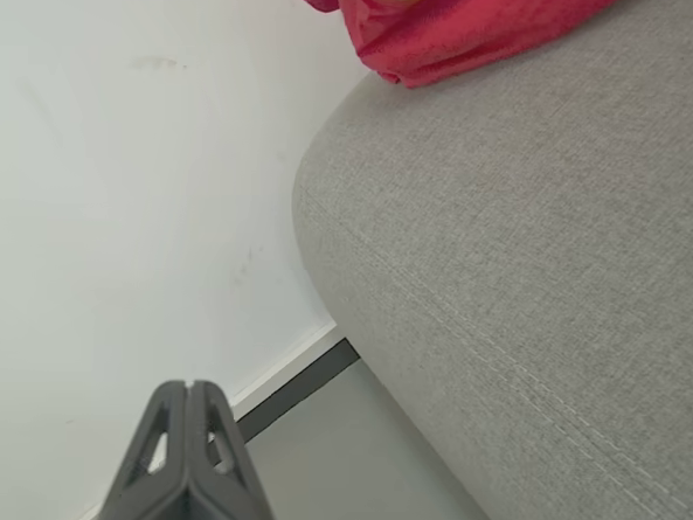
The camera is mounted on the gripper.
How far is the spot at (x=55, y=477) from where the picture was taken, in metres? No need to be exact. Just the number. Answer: 0.65
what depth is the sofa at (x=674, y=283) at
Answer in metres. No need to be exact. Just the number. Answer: 0.21
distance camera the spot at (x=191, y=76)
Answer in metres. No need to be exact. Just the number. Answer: 0.55
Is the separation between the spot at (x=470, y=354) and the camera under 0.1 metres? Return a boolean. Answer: false
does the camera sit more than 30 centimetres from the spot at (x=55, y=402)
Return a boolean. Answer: true
